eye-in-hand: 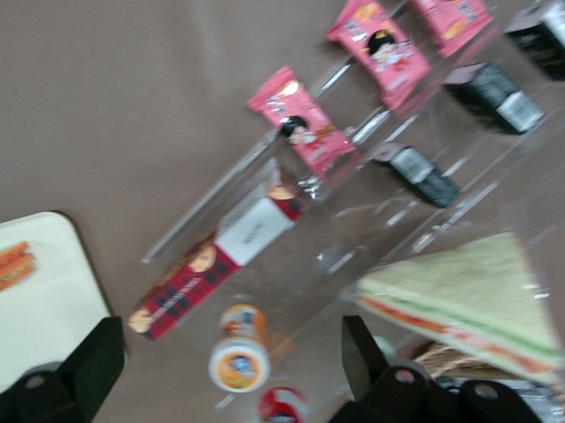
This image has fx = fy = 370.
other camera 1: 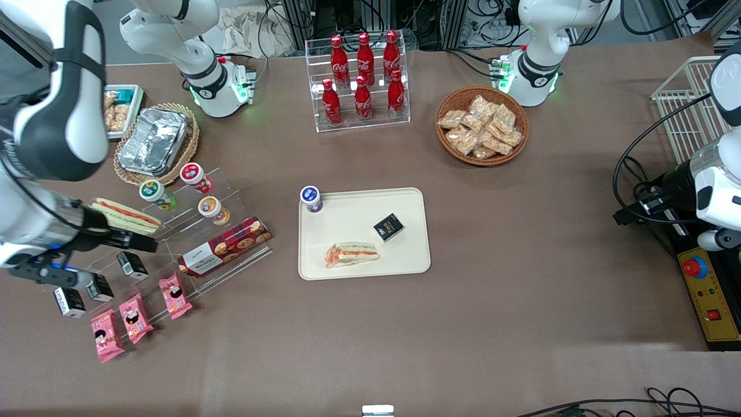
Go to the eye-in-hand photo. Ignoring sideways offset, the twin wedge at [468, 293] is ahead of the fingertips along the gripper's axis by 137 mm.
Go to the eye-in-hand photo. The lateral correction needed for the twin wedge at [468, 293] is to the right.
